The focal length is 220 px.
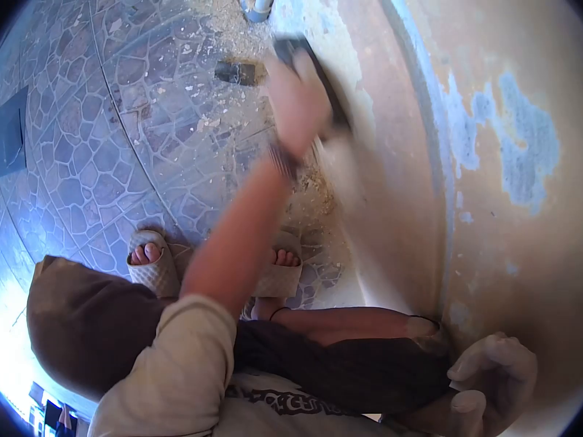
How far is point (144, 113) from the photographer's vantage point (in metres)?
0.306

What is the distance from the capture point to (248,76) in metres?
0.310

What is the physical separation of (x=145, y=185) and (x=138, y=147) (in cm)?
7.5

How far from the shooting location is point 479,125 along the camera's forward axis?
3.33 inches

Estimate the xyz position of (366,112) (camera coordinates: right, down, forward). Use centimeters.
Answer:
(7.6, -10.8, 20.1)

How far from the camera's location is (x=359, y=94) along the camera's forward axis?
193 mm

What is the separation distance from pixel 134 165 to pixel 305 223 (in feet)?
1.208

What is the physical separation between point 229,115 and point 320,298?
19.37 inches

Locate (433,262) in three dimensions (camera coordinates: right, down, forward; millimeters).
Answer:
(150, 47, 200)

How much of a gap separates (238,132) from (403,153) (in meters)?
0.285

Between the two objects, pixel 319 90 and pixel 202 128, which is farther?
pixel 202 128

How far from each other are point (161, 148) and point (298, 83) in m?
0.279

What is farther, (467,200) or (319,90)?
(319,90)

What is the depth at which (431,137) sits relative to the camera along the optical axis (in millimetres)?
138

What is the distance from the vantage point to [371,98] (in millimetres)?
179

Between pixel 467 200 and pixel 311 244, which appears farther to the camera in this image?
pixel 311 244

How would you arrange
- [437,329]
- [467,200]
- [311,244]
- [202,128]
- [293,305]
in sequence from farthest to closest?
[293,305]
[311,244]
[202,128]
[437,329]
[467,200]

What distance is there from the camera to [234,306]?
0.755 feet

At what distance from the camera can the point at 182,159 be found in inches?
14.16

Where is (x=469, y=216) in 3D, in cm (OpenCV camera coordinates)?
(13.0, -0.1, 12.6)

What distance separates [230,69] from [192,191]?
0.760 feet

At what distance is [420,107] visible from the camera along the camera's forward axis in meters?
0.128

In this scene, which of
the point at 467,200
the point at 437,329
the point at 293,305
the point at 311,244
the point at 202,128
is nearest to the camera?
the point at 467,200
